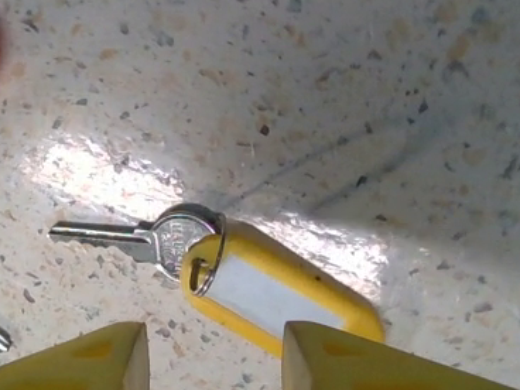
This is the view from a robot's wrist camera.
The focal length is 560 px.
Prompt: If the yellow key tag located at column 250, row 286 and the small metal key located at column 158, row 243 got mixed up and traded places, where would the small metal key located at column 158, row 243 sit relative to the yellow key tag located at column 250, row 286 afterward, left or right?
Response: right

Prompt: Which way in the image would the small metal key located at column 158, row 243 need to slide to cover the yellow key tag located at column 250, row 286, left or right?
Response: right

